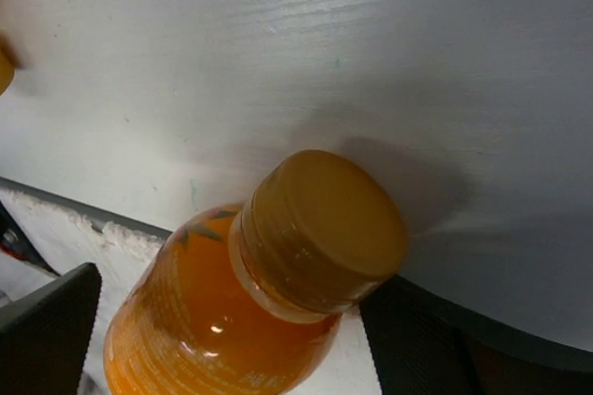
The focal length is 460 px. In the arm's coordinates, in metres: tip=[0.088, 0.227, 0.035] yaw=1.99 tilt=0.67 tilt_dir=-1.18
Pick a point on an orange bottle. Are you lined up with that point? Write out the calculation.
Orange bottle: pixel (229, 320)
Going straight down, the gripper lands at: (228, 263)
Error right in the image: about 0.018 m
Error up in the image: about 0.016 m, ignoring height (the point only appears below the landing spot because of the viewpoint)
Image right, in the arm's axes = (cos(yaw), sin(yaw)) = (cos(1.99), sin(1.99)) = (-0.407, 0.913)
Image up, in the arm's axes = (-sin(yaw), cos(yaw)) = (-0.913, -0.407)
Move = error right * image right + error up * image up = 0.018 * (-0.407, 0.913) + 0.016 * (-0.913, -0.407) = (-0.022, 0.010) m
New position = tip + move = (0.088, 0.227) + (-0.022, 0.010) = (0.066, 0.237) m
Length of the move = sqrt((-0.022)^2 + 0.010^2) = 0.024 m
Lined up (within 0.02 m)? 0.024 >= 0.02, so no
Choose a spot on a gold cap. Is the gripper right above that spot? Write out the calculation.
Gold cap: pixel (324, 236)
Going straight down, the gripper lands at: (228, 263)
Error right in the image: about 0.032 m
Error up in the image: about 0.045 m
Image right, in the arm's axes = (cos(yaw), sin(yaw)) = (cos(1.99), sin(1.99)) = (-0.407, 0.913)
Image up, in the arm's axes = (-sin(yaw), cos(yaw)) = (-0.913, -0.407)
Move = error right * image right + error up * image up = 0.032 * (-0.407, 0.913) + 0.045 * (-0.913, -0.407) = (-0.054, 0.011) m
New position = tip + move = (0.088, 0.227) + (-0.054, 0.011) = (0.034, 0.238) m
Length of the move = sqrt((-0.054)^2 + 0.011^2) = 0.055 m
Lined up (within 0.02 m)? 0.055 >= 0.02, so no
